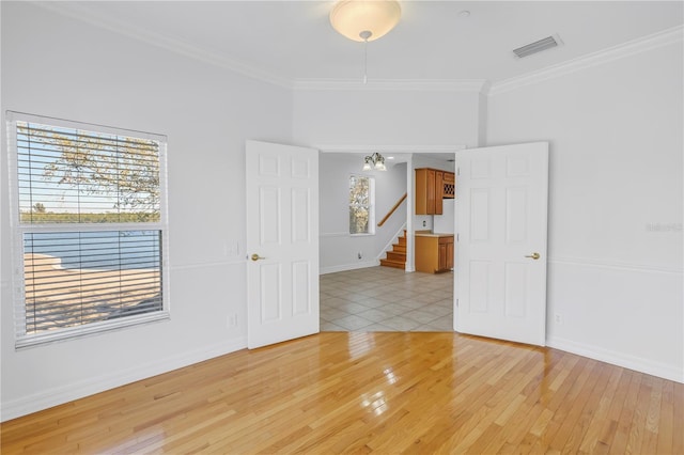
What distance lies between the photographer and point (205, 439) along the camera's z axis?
6.56ft

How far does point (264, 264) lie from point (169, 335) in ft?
3.37

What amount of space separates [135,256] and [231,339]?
118 cm

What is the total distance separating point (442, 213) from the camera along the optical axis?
8.28 meters

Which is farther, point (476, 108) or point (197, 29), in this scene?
point (476, 108)

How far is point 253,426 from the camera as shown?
2.12m

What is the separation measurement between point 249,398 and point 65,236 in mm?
1766

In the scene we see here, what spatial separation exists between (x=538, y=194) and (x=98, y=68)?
3.94 meters

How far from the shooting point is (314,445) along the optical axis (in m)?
1.94

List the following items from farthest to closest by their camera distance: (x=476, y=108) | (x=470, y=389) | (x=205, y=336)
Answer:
1. (x=476, y=108)
2. (x=205, y=336)
3. (x=470, y=389)

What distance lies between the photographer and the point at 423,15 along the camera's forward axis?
245 cm

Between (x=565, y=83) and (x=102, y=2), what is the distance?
156 inches

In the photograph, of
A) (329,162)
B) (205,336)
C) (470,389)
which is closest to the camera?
(470,389)

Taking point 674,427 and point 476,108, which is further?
point 476,108

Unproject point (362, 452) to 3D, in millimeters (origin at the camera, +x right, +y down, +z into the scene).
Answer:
(117, 1266, 1882)

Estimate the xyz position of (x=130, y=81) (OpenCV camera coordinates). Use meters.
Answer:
(-1.68, -1.16, 2.66)

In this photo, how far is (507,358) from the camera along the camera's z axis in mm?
3098

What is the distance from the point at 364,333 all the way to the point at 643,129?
3.21 metres

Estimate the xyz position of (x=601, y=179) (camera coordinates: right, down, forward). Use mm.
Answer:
(2382, -437, 3072)

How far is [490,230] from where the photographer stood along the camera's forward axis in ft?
11.7

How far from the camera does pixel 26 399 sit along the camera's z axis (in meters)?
2.25

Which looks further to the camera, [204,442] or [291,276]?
[291,276]

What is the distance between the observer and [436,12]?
241 centimetres
